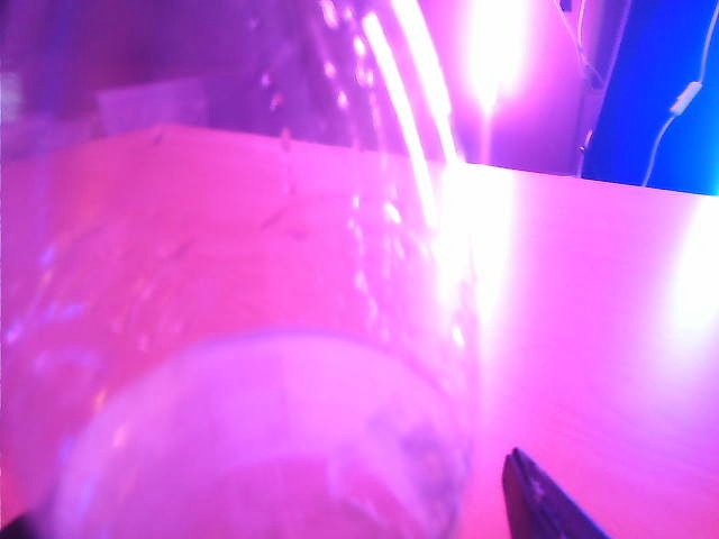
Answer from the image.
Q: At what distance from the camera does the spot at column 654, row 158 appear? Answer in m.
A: 0.997
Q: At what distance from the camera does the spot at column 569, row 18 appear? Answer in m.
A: 1.081
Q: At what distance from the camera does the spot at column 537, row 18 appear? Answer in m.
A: 1.123
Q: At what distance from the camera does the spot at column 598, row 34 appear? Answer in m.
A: 1.048
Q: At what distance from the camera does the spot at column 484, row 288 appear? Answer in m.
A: 0.397
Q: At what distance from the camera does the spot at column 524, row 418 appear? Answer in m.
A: 0.269
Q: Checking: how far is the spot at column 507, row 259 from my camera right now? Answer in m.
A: 0.443
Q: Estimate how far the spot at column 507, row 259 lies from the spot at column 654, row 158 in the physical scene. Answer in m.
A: 0.735
